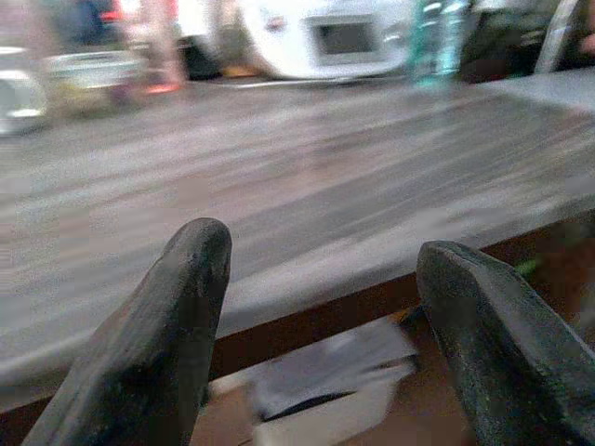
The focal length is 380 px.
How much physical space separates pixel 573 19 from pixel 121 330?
0.860 metres

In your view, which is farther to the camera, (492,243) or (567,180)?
(567,180)

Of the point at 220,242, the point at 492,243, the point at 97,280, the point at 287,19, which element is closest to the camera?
the point at 220,242

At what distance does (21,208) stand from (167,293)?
262mm

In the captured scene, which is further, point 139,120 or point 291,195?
point 139,120

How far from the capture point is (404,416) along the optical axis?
0.869 metres

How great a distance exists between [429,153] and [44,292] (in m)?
0.303

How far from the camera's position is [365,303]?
0.205 meters

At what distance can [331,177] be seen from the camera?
0.299 m

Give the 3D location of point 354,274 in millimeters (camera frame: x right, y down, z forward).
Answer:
(29, 29, 200)

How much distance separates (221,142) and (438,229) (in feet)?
0.754

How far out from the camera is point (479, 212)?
0.822 ft

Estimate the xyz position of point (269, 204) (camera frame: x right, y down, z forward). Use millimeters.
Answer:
(-21, -11, 262)

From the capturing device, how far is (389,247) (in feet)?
0.714

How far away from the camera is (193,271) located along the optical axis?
7.5 cm

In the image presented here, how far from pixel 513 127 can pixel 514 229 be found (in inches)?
8.66

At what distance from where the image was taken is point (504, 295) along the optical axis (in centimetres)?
7.0

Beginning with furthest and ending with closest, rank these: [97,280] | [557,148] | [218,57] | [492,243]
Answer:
1. [218,57]
2. [557,148]
3. [492,243]
4. [97,280]

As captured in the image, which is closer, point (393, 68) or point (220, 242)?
point (220, 242)

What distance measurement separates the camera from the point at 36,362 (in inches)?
6.05

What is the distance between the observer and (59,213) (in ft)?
0.847

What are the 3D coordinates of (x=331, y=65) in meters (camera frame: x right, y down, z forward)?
(0.049, -0.235, 0.576)

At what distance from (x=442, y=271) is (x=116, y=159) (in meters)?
0.328
